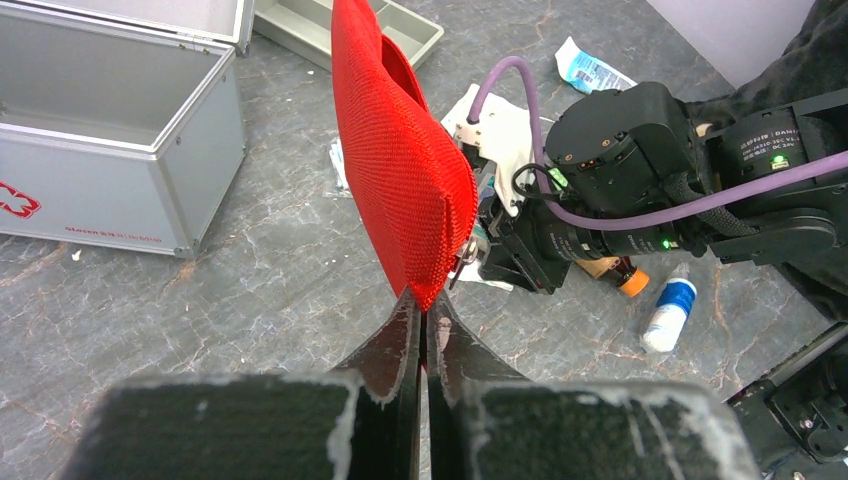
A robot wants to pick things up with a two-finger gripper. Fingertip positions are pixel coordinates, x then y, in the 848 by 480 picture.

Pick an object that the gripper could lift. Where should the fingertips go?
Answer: [[636, 304], [684, 339]]

